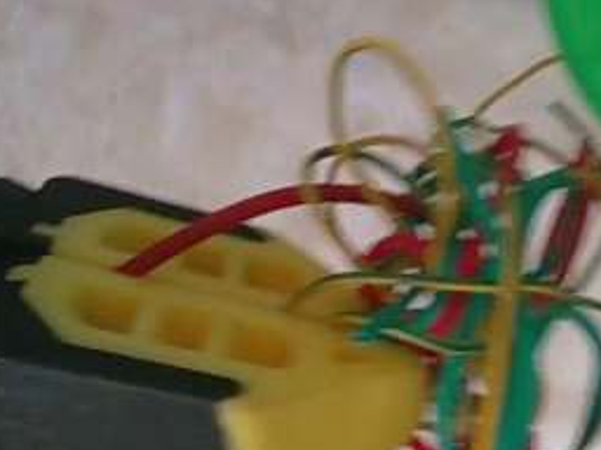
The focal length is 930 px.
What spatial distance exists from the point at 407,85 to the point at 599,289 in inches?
4.58

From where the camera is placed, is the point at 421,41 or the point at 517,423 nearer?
the point at 517,423

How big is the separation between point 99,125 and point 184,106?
0.228ft

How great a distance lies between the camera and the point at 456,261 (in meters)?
0.146

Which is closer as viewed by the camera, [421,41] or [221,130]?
[421,41]

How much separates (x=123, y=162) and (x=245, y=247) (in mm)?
348

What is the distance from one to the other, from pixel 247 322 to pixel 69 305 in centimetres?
2.6

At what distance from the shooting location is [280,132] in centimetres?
41.9

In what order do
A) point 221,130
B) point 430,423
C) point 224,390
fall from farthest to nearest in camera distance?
1. point 221,130
2. point 430,423
3. point 224,390

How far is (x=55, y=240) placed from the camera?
0.491ft

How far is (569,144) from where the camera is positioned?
32.0cm

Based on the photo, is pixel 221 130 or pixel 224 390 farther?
pixel 221 130

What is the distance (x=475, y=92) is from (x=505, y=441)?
23.2cm

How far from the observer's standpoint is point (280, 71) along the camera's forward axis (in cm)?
42.0

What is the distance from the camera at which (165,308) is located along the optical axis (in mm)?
142

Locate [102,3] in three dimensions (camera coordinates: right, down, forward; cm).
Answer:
(-10.5, -11.9, 51.6)

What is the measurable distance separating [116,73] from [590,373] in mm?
306

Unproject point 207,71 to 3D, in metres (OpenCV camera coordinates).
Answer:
(-0.043, -0.073, 0.454)

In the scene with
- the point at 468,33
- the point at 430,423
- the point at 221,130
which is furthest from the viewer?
the point at 221,130

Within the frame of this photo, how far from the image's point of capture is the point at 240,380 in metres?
0.131

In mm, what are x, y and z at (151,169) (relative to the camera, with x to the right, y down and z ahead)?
(-75, -28, 482)

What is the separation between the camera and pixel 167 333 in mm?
140

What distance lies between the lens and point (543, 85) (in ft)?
1.080
